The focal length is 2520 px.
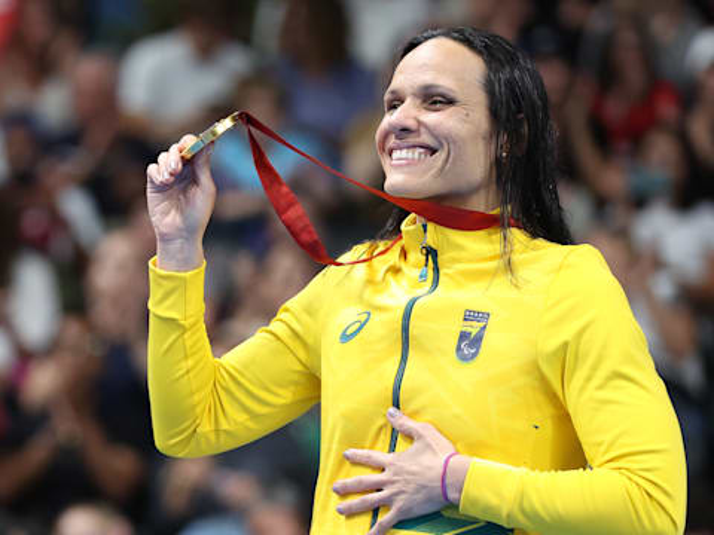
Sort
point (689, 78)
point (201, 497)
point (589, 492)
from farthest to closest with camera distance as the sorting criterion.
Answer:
point (689, 78)
point (201, 497)
point (589, 492)

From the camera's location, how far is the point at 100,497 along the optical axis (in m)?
11.0

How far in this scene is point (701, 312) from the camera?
11155mm

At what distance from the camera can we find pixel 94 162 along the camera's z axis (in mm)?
13995

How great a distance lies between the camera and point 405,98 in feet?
16.2

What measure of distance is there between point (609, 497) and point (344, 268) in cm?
116

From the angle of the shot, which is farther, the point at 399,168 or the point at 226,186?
the point at 226,186

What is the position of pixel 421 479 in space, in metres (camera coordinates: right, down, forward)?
(0.11, 0.37, 4.40)

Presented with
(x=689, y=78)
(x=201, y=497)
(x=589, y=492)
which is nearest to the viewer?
(x=589, y=492)

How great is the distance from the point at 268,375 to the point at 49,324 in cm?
806

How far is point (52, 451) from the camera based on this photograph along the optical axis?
1122 cm

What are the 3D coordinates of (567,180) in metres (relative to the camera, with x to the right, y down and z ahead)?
(1.01, -0.42, 12.15)

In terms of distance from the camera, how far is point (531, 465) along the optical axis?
176 inches

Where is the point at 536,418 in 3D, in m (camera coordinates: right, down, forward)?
(0.32, 0.27, 4.48)

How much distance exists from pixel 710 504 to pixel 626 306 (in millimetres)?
5355

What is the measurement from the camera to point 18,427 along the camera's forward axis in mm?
11548

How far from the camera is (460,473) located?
4322mm

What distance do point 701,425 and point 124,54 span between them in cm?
590

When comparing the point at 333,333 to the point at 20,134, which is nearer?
the point at 333,333

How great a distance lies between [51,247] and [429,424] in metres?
9.16

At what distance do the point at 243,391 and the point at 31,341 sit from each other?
308 inches

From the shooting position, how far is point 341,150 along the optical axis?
42.5ft

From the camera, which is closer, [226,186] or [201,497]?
[201,497]
